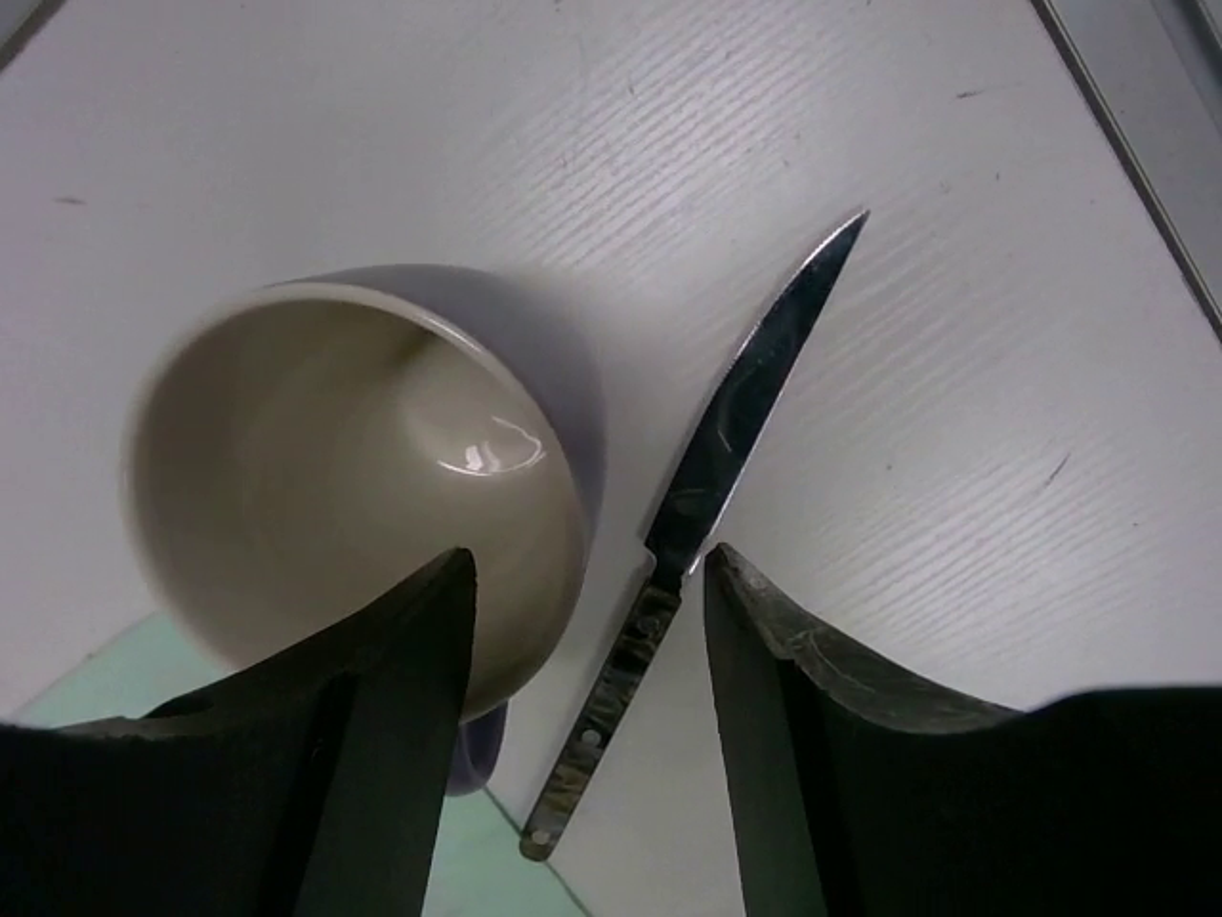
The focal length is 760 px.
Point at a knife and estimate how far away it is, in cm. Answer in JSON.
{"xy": [736, 459], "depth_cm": 22.7}
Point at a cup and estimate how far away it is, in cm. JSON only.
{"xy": [363, 459], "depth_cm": 19.4}
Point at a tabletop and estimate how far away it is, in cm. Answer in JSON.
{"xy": [478, 134], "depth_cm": 21.1}
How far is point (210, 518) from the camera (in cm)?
14.8
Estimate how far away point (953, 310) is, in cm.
21.1
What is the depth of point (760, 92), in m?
0.202
